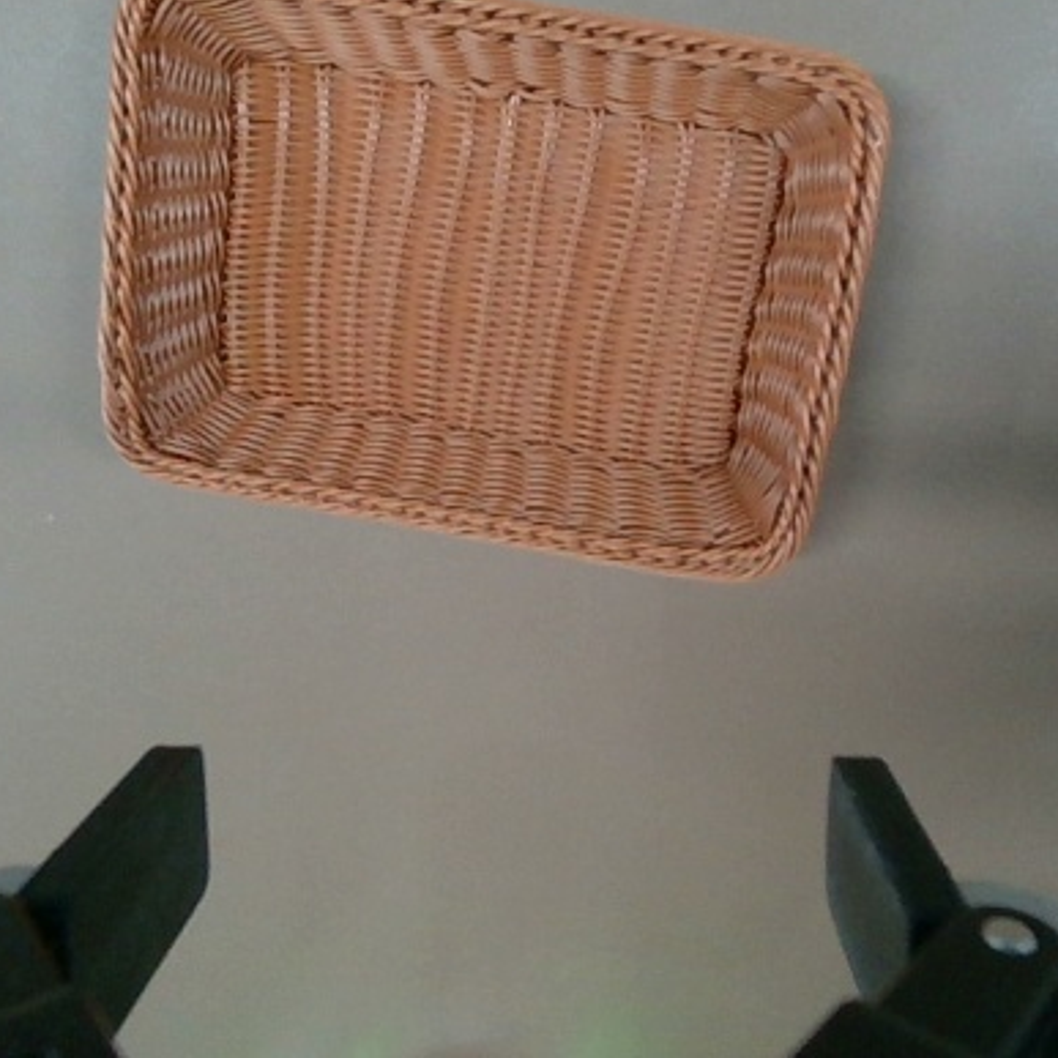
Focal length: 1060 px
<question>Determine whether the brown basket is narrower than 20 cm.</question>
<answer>no</answer>
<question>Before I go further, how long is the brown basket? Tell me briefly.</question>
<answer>I'd guess 34.4 cm.</answer>
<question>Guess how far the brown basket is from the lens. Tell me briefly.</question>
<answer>I'd say 53.8 cm.</answer>
